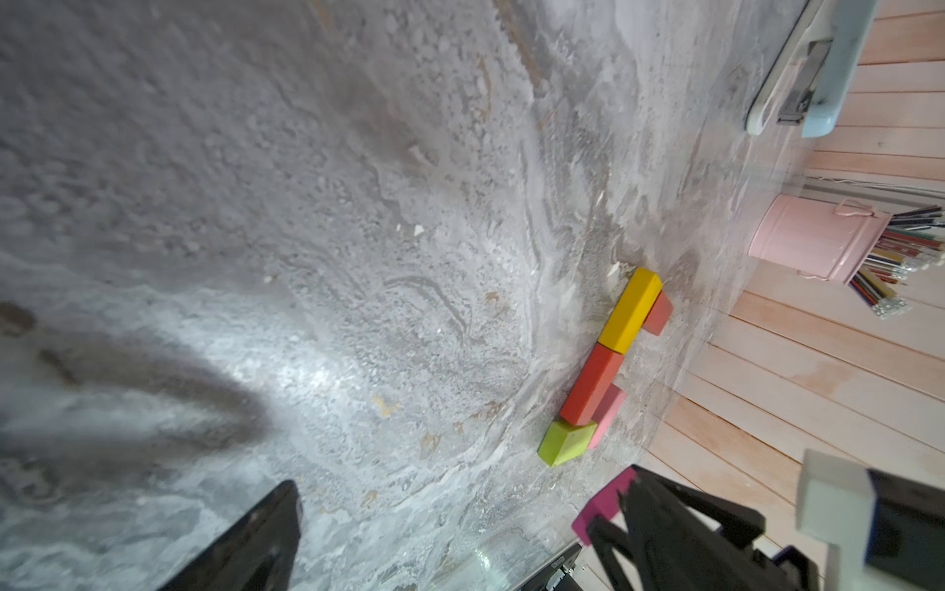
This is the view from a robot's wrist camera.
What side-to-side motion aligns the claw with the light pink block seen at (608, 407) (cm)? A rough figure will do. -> 13 centimetres right
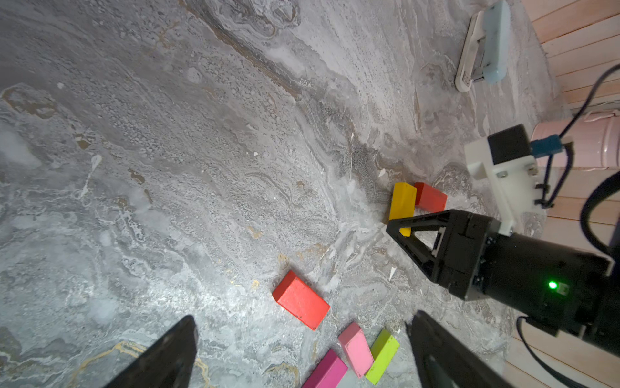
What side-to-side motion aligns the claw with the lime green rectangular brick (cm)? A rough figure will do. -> 11 centimetres right
